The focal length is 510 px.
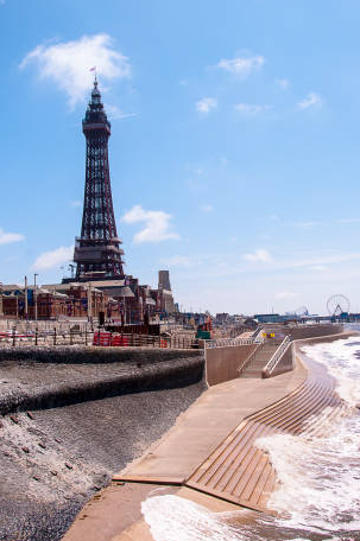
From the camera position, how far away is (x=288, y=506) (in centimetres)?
1291

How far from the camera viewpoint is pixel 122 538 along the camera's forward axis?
33.4 ft

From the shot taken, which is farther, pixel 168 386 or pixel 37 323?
pixel 37 323

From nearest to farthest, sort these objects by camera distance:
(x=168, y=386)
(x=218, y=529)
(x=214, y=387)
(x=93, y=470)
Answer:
(x=218, y=529) → (x=93, y=470) → (x=168, y=386) → (x=214, y=387)

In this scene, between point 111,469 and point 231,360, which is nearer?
point 111,469

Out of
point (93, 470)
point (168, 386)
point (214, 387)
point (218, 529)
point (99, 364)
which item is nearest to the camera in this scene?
point (218, 529)

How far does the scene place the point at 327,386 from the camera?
34134 millimetres

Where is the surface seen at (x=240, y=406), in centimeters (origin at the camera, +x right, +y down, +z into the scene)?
(275, 621, 2308)

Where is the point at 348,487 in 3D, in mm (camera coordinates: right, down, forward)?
(4875, 6288, 14591)

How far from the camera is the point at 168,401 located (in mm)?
21494

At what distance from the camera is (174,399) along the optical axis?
2227 centimetres

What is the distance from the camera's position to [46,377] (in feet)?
48.9

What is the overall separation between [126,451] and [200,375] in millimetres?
12151

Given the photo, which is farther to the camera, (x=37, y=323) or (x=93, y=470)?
(x=37, y=323)

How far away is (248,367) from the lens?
34654mm

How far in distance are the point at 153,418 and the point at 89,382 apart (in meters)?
4.04

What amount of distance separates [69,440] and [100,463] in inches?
40.8

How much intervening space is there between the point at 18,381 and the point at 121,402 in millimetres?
4771

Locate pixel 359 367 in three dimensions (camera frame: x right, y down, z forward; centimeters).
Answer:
(1825, 993, 5150)

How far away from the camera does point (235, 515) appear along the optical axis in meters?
11.8

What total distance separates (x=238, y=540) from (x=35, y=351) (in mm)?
7902

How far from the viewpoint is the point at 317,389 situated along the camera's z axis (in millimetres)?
31267

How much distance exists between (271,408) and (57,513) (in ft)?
46.7
